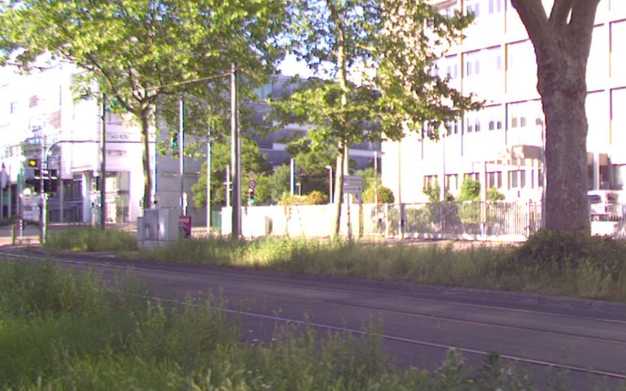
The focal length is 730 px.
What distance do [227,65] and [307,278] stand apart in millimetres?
15150

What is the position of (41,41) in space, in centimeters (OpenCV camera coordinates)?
(-937, -531, 2826)

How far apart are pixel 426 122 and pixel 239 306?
14.7 meters

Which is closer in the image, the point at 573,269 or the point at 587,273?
the point at 587,273

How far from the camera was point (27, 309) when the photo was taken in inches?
367

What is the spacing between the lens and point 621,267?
1180 centimetres

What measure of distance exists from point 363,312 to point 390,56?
35.2 ft

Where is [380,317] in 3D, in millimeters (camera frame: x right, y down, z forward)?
(1022, 1774, 10939)

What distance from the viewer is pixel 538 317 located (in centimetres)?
1043

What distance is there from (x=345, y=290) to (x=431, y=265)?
214 centimetres

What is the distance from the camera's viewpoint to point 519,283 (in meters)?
12.7

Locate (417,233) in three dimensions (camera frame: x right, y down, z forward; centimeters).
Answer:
(639, 223, 4412)

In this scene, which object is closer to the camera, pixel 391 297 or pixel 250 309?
pixel 250 309

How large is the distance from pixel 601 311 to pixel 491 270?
3.16m

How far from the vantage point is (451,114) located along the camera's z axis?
67.4 ft

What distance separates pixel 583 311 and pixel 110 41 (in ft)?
69.5

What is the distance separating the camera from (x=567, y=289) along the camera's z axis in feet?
38.3

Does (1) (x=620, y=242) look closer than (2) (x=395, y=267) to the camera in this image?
Yes

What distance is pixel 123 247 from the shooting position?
29.4m

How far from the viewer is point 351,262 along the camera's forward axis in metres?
17.0

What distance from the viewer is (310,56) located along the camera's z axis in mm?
26061

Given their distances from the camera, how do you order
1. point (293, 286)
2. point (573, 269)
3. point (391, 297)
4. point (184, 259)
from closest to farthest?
point (573, 269) < point (391, 297) < point (293, 286) < point (184, 259)

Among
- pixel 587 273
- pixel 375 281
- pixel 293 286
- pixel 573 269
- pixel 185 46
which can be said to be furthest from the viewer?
pixel 185 46
